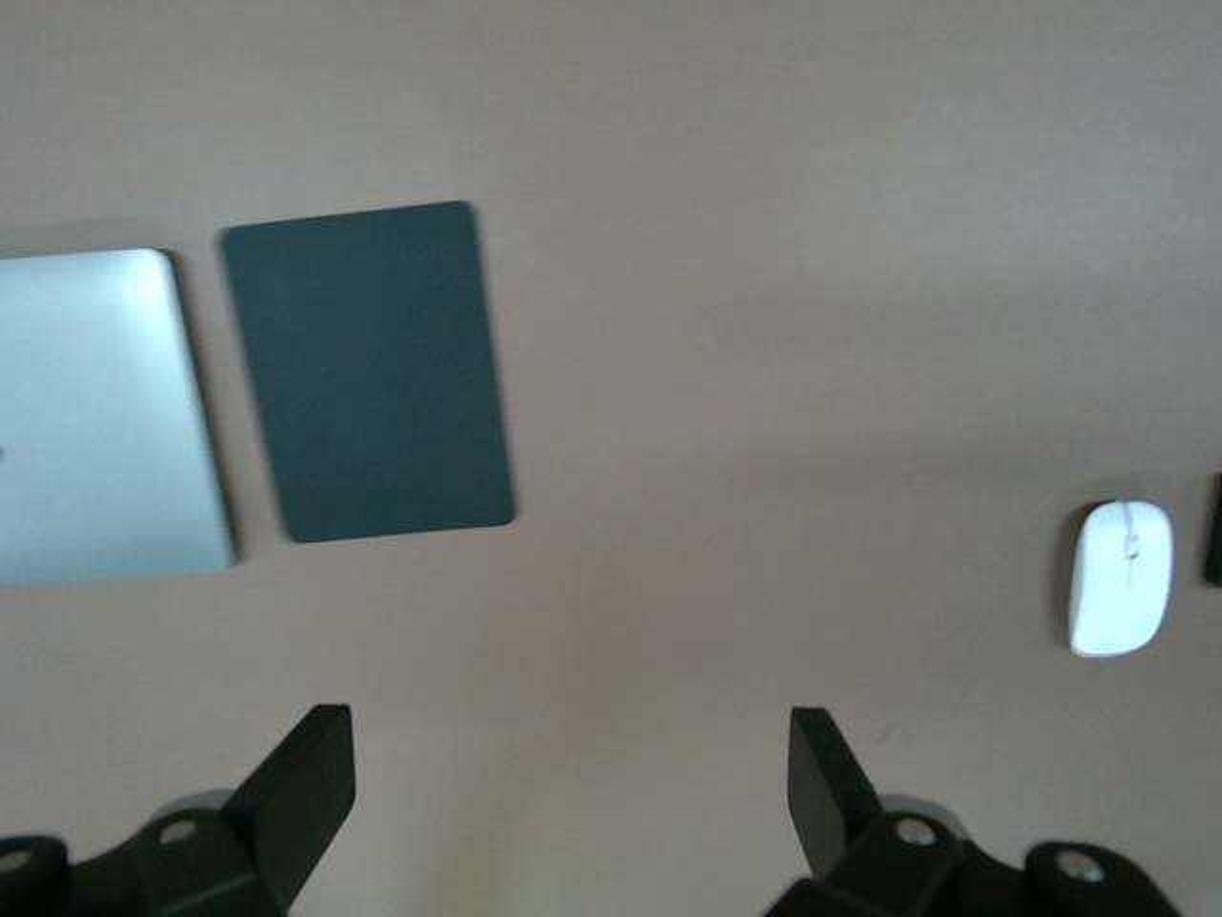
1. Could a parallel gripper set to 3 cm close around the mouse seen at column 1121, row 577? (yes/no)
no
